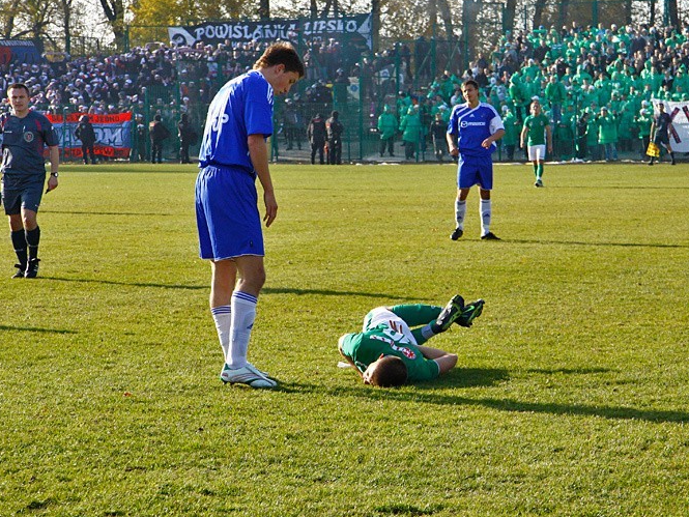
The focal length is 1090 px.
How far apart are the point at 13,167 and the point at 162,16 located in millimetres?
49947

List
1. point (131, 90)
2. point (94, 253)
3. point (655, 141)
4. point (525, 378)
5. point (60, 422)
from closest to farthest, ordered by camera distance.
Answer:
1. point (60, 422)
2. point (525, 378)
3. point (94, 253)
4. point (655, 141)
5. point (131, 90)

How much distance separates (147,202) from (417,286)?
41.8ft

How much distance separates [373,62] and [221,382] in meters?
39.3

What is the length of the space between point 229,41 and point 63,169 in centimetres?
1222

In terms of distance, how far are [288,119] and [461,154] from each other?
29085 mm

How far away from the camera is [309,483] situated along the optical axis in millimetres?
4693

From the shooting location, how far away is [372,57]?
44926 millimetres

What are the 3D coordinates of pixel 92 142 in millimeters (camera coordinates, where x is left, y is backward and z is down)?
(9808, -42603, -4521)

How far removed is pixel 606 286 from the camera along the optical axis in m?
10.6

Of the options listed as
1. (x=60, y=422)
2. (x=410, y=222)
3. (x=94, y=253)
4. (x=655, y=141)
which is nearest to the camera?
(x=60, y=422)

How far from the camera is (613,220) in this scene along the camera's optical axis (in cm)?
1757

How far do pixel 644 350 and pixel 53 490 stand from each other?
14.6 feet

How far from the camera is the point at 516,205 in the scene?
20.7 metres

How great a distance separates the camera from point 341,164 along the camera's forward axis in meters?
41.6

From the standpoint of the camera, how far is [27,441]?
526 centimetres

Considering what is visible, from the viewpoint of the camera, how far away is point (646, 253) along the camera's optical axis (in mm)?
13249

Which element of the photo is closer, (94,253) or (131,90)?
(94,253)

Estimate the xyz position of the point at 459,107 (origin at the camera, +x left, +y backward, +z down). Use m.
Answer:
(-1.56, -14.91, -2.06)

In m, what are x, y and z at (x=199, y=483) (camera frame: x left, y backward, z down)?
(0.62, -4.67, 0.96)

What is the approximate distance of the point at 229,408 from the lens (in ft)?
19.6

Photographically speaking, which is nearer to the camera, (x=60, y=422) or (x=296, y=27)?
(x=60, y=422)
